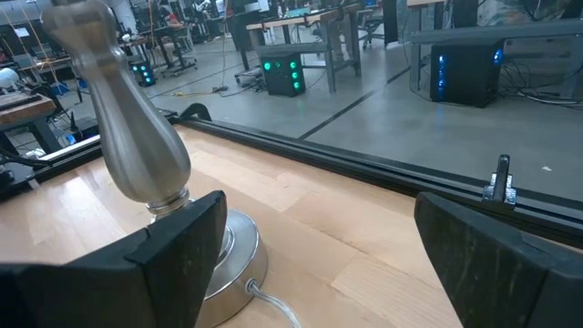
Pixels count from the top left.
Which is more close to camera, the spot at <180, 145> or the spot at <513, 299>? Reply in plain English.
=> Between the spot at <513, 299> and the spot at <180, 145>, the nearer to the camera turns out to be the spot at <513, 299>.
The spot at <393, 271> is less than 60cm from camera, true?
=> Yes.
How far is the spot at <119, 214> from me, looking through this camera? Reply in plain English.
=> The spot at <119, 214> is at a depth of 42.3cm.
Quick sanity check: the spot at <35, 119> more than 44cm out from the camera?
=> Yes.
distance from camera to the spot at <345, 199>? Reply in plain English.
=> In this image, the depth of the spot at <345, 199> is roughly 35.9cm.
